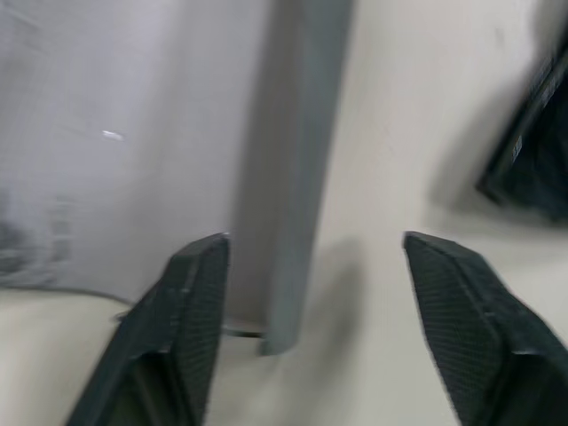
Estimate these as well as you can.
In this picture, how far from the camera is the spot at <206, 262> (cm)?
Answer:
8.1 cm
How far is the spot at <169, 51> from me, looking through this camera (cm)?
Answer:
15.0 cm
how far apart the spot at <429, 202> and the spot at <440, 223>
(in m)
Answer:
0.008 m
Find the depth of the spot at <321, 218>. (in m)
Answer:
0.128 m
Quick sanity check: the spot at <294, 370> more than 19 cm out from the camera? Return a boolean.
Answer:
false
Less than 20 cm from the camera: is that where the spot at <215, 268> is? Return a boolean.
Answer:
true
